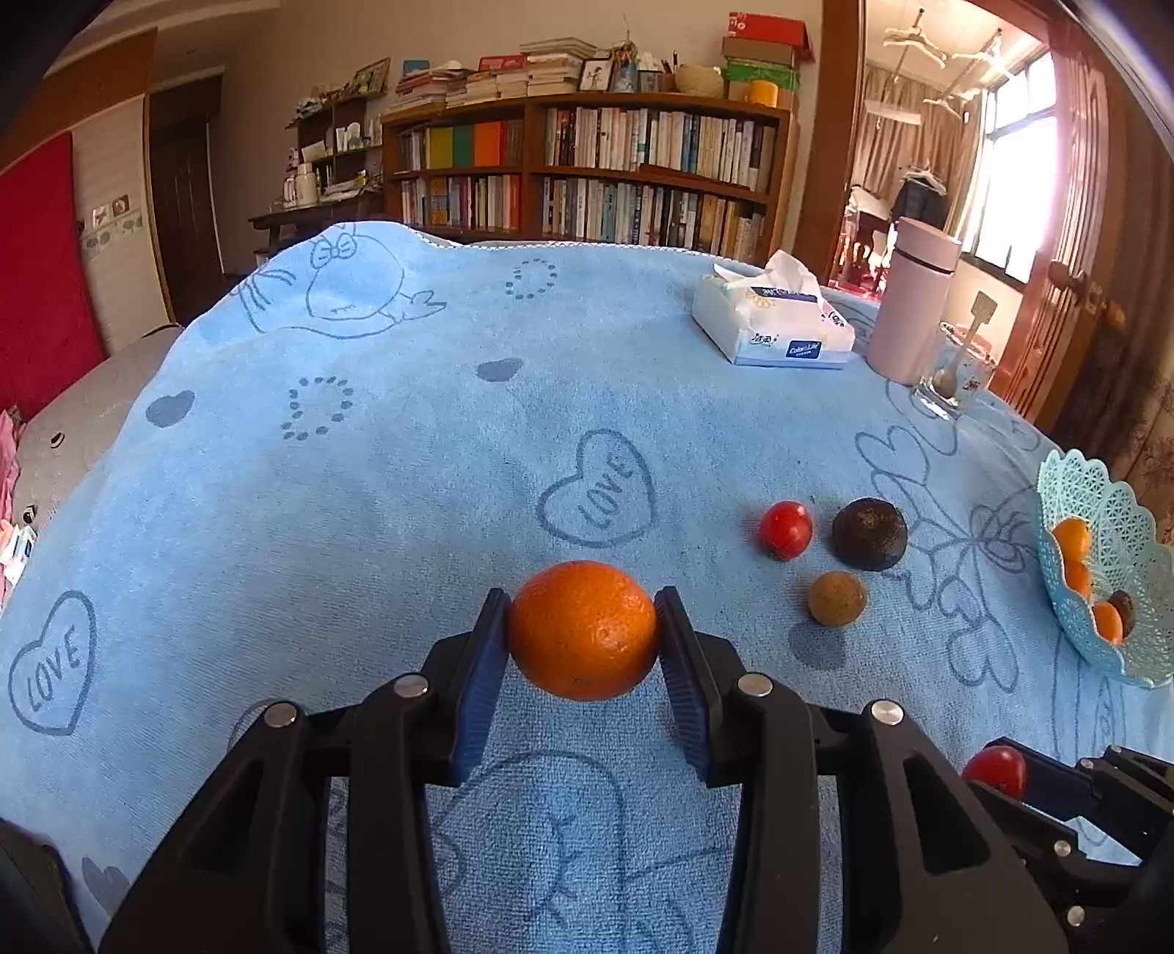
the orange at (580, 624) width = 3.6 cm
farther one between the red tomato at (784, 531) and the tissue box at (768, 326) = The tissue box
